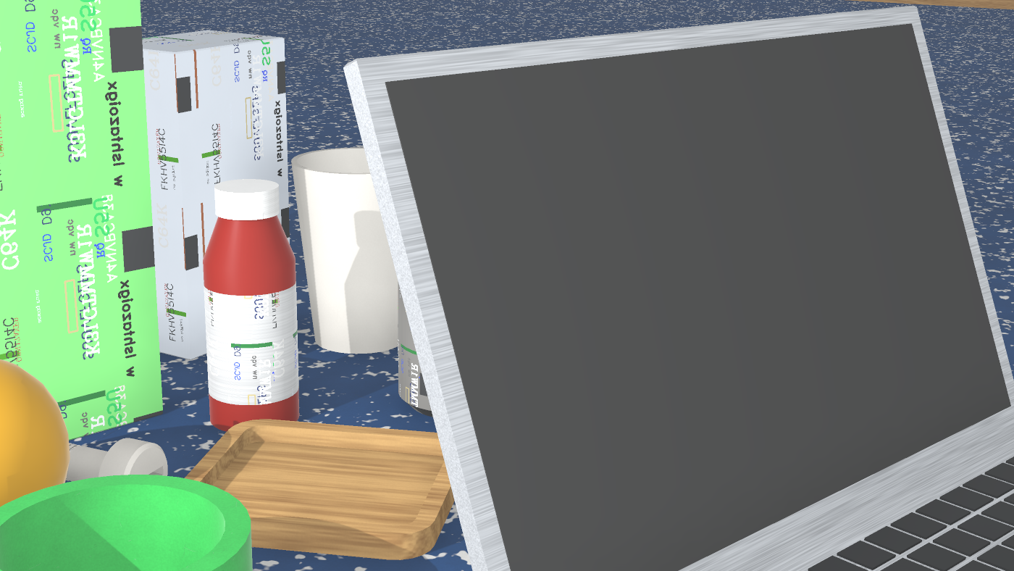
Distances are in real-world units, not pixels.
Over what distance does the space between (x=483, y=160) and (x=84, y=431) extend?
290mm

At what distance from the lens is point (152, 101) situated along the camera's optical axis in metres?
0.73

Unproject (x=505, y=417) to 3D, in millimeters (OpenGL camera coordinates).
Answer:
(-1, -44, -463)

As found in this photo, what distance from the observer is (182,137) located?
73.1 cm

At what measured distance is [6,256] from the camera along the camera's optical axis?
0.61m

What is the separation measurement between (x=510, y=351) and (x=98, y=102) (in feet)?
0.87

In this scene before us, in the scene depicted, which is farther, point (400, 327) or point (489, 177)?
point (400, 327)

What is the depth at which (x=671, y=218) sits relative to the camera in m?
0.53

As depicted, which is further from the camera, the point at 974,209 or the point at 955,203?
the point at 974,209

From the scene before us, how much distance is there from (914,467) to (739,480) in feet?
0.39

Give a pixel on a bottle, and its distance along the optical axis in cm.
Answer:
(250, 308), 65.0 cm

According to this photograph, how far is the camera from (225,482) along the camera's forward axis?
1.998 ft

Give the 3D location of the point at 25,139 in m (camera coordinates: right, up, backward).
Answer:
(-0.211, 0.064, -0.608)

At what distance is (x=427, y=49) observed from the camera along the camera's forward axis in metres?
2.08

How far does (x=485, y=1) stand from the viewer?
9.384ft

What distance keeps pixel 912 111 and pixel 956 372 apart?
124mm

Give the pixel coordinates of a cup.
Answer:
(345, 252)

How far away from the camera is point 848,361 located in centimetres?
59.0

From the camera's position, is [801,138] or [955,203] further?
[955,203]
